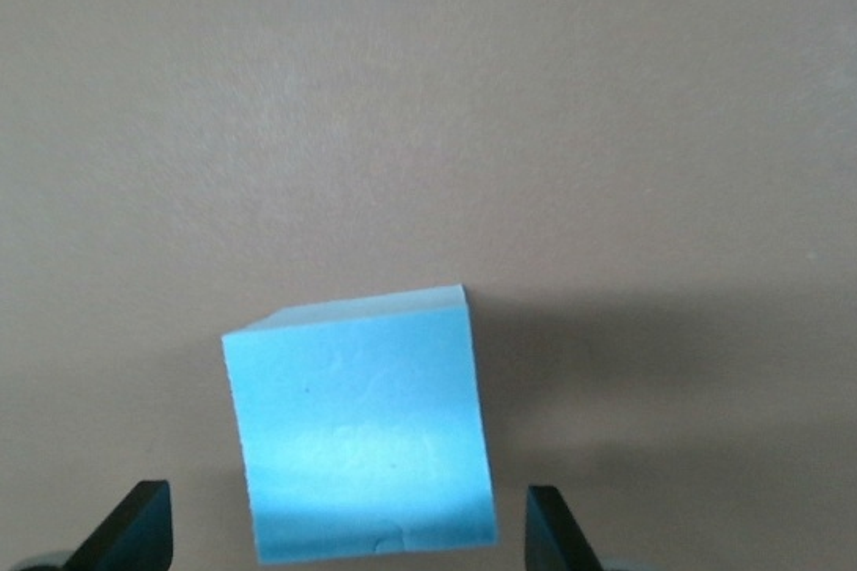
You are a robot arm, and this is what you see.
Are my fingertips within 6cm of the blue block @ (356,390)? (Y/N) Y
